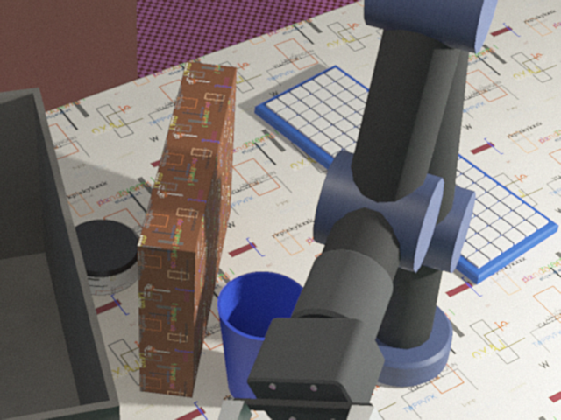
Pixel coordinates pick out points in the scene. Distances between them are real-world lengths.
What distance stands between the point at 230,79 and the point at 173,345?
0.277m

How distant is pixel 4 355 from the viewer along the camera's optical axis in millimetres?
1489

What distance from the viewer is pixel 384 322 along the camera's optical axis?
146.6 cm

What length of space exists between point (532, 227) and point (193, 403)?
434 millimetres

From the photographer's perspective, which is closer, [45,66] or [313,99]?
[313,99]

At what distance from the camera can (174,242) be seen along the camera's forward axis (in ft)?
4.378

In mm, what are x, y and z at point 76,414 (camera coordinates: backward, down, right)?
(-1169, 158, -157)

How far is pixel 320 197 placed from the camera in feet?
3.943

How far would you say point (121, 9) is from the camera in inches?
113.75

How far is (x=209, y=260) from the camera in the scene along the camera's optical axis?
1.467 metres

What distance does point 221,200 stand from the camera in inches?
60.01

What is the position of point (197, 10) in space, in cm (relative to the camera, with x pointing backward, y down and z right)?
(-349.9, -46.2, -19.1)

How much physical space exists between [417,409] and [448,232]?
0.210 m

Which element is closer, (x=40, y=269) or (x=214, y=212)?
(x=214, y=212)

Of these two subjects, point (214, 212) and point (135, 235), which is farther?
point (135, 235)

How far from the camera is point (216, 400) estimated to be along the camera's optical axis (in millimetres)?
1466

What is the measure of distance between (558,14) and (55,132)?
26.66 inches
